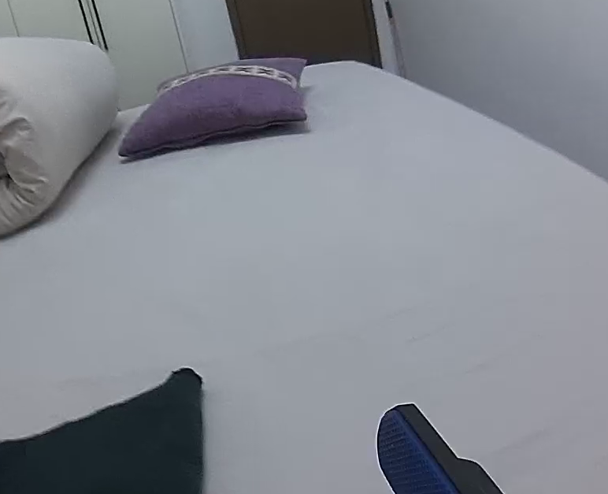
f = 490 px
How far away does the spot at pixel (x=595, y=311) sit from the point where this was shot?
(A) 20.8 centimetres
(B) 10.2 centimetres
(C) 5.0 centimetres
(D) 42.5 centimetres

D

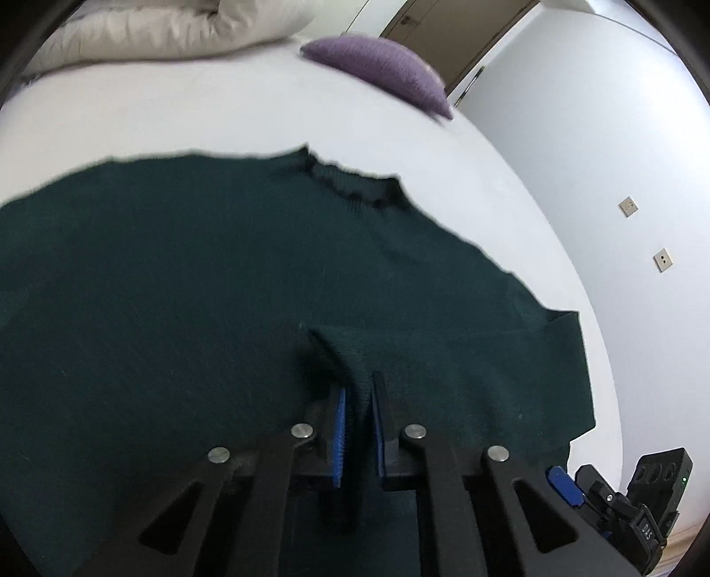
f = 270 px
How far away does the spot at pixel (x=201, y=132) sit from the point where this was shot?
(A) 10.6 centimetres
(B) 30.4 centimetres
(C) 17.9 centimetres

C

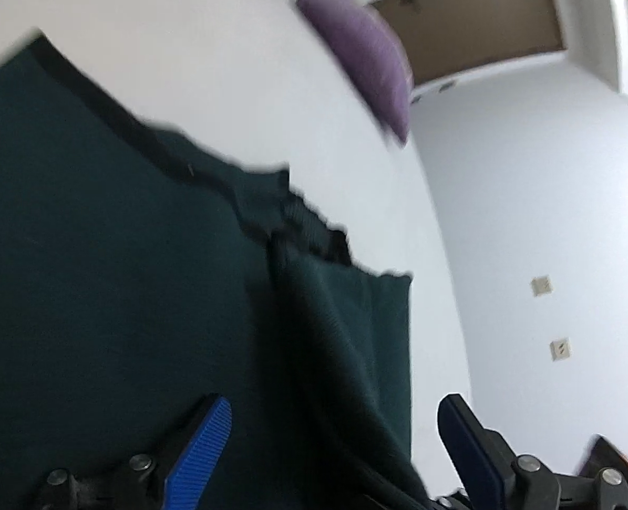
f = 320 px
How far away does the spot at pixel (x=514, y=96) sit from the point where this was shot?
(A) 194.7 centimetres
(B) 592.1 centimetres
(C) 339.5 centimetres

A

